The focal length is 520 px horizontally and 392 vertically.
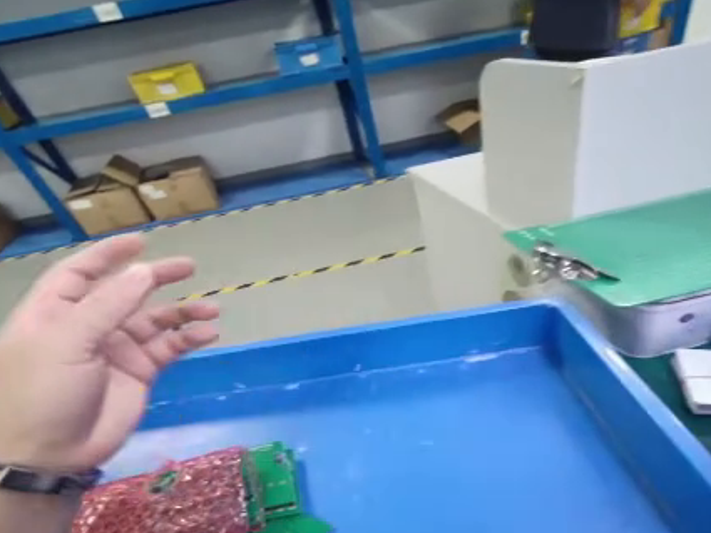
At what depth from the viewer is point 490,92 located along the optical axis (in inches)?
27.70

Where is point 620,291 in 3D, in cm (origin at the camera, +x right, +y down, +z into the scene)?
(22.5, 3.0, 44.5)

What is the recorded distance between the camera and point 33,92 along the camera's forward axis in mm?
3242

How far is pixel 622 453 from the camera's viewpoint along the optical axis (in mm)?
376

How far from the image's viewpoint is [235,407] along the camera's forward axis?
519 mm

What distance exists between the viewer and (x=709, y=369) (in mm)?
430

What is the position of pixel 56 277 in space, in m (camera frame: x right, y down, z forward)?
(-0.134, 0.008, 0.239)

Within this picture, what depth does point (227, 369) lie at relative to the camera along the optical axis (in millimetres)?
523

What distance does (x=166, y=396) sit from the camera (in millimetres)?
528

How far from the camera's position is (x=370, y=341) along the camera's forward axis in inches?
20.28

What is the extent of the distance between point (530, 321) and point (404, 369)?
0.461 feet

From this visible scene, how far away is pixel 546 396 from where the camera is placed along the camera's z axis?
0.454 metres

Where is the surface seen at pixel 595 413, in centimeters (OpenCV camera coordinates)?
(20.7, 16.6, 42.1)
